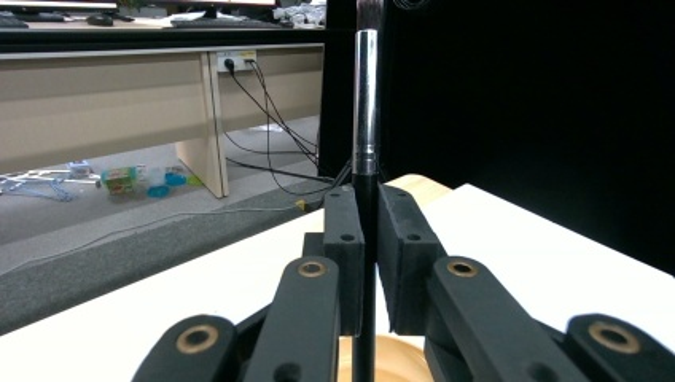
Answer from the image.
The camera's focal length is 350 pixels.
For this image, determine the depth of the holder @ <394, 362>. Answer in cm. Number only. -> 18.1
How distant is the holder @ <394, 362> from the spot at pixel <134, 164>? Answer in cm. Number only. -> 212.2
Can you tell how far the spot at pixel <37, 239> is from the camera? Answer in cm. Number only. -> 136.9
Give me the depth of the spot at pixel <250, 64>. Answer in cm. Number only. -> 146.5
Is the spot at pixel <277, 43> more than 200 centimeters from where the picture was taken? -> Nope.
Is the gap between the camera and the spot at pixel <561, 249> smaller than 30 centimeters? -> Nope.
